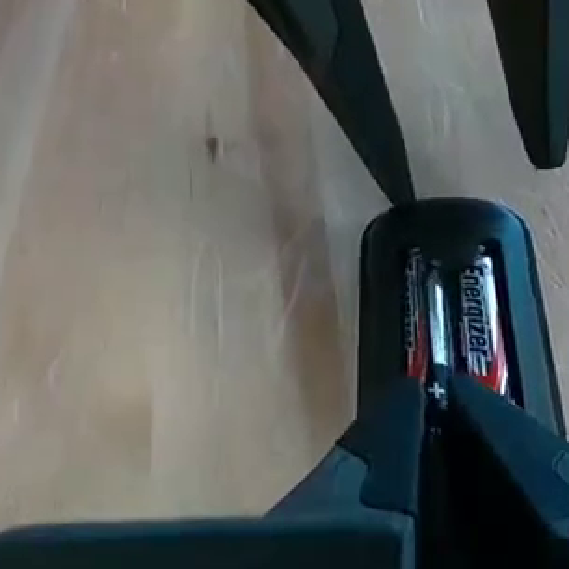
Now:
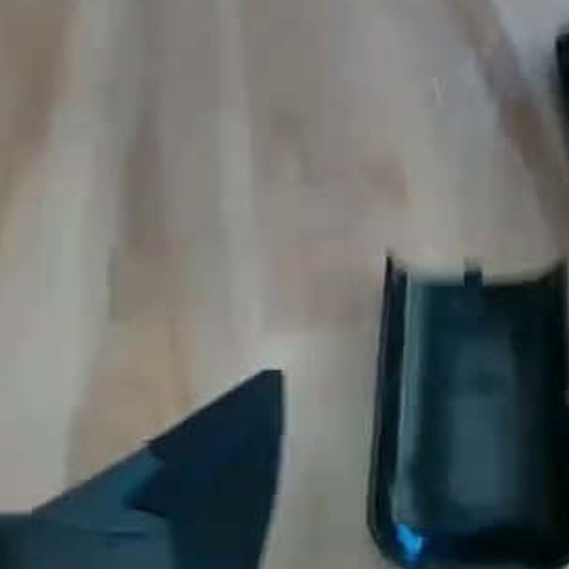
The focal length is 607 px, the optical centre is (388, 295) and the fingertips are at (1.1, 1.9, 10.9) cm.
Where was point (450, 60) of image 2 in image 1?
[246, 264]
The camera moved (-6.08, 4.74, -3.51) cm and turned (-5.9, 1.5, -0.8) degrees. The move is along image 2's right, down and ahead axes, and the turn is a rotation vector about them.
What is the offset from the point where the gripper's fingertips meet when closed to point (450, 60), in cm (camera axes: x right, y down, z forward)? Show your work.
Same point in image 1: (246, 264)
Lens distortion: small
Corrected for the turn = (246, 264) rotated by (5.9, -1.5, 0.8) degrees = (228, 198)
Shift in x = 228 - 450 = -222 px
Pixels from centre = 228 - 388 = -160 px
Depth = (focal length * move right - pixels from centre * move ahead) / shift = (607 * (-6.08) - (-160) * (-3.51)) / (-222) = (-3690.56 - 561.6) / (-222) = -4252.16 / (-222) = 19.2 cm
Right of the camera = (x - centre x) * depth / focal length = (450 - 388) * 19.2 / 607 = 2.0 cm
Down from the camera = (y - centre y) * depth / focal length = (60 - 295) * 19.2 / 607 = -7.4 cm
From the fingertips = (right, down, depth) - fingertips = (2.0, -7.4, 19.2) - (1.1, 1.9, 10.9) = (0.9, -9.3, 8.3) cm
Would the fingertips close on that exact spot? no
